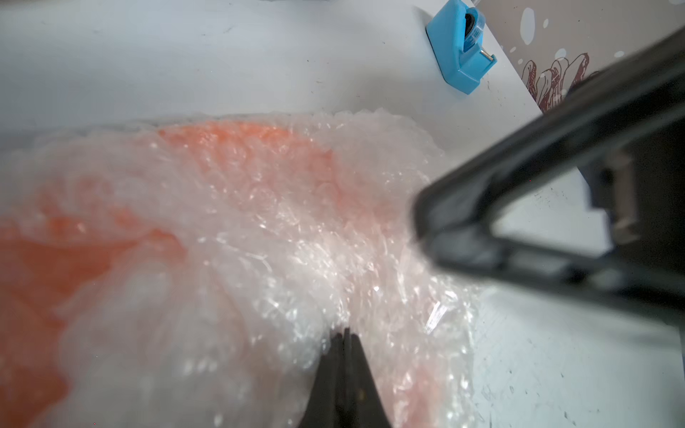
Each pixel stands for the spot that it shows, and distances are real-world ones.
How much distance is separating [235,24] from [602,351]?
1.277ft

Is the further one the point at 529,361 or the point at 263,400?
the point at 529,361

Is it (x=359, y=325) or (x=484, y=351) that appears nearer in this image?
(x=359, y=325)

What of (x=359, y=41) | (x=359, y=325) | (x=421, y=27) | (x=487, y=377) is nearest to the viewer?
(x=359, y=325)

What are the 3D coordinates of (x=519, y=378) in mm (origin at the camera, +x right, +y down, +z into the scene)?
(118, 104, 158)

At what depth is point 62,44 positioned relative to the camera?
0.094 m

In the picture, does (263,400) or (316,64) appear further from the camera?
(316,64)

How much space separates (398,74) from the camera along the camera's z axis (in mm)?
220

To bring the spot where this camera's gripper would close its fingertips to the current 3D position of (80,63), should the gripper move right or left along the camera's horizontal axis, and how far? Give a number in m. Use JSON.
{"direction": "left", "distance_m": 0.103}

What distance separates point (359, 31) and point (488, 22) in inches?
20.81

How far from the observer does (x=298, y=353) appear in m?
0.094

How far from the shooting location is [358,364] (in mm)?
76

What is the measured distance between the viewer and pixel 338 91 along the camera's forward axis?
166 mm

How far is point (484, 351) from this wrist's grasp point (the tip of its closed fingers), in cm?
11.1

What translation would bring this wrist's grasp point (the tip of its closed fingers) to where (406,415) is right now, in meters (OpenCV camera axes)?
(0.030, 0.039, 0.016)

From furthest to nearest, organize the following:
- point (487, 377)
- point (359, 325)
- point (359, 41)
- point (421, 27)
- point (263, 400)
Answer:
point (421, 27)
point (359, 41)
point (487, 377)
point (359, 325)
point (263, 400)

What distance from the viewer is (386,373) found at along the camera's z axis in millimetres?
111

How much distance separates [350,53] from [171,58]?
12.7cm

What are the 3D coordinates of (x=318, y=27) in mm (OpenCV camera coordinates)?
(-17, -131, 183)

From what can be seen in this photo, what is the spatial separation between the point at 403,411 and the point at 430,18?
0.400 metres

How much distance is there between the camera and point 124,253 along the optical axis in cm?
7.6

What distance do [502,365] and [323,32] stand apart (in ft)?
0.824

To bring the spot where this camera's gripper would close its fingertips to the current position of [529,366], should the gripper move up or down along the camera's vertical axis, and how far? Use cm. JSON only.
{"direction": "down", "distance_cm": 5.1}

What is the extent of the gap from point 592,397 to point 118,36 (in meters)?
0.375

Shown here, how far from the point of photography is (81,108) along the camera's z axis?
8.8 centimetres

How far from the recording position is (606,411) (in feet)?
0.632

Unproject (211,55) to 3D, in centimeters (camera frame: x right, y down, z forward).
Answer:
(-6.8, -7.6, 12.5)
